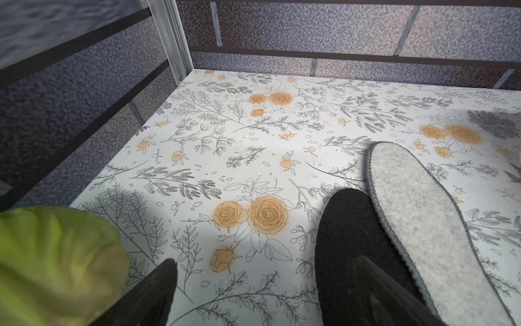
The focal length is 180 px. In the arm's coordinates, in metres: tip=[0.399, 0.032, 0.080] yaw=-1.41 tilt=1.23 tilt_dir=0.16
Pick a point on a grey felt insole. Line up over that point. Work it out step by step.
Grey felt insole: pixel (418, 213)
Going straight down, the gripper lands at: (265, 293)
Offset right in the image ≈ 0.151 m
Offset up in the image ≈ 0.059 m
Image right, in the arm's axes = (cos(yaw), sin(yaw)) = (cos(-1.41), sin(-1.41)) = (0.160, -0.987)
Image up, in the arm's axes = (-sin(yaw), cos(yaw)) = (0.987, 0.160)
Move = offset right × image right + offset up × image up = 0.151 × (0.160, -0.987) + 0.059 × (0.987, 0.160) = (0.082, -0.140) m
Goal = tip + move = (0.399, 0.032) + (0.082, -0.140) = (0.481, -0.108) m
Distance to move = √(0.082² + (-0.140)²) = 0.162 m
Lined up already (within 0.02 m)? 0.162 ≥ 0.02, so no
